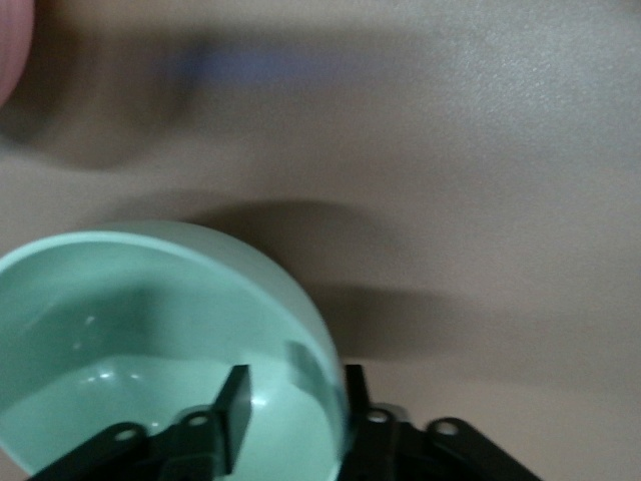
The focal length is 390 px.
**Camera-to-pixel [162, 193] range? Tell me briefly.**
16.0 centimetres or so.

**Please compute the straight-line distance between pixel [491, 290] and pixel [324, 444]. Tell me briefly.**
Best guess: 9.0 centimetres.

**If you measured straight from pixel [406, 265] to pixel [263, 378] with a ruler, what would you get? Tell me briefly.**
I get 8.1 centimetres.

**Give me the range from the camera to pixel [75, 147]. Tell me briefly.**
Looks like 15.7 centimetres.

**By what amount is pixel [418, 427] deeper than pixel [406, 265]? Tell me briefly.**
It's 3.4 centimetres deeper.

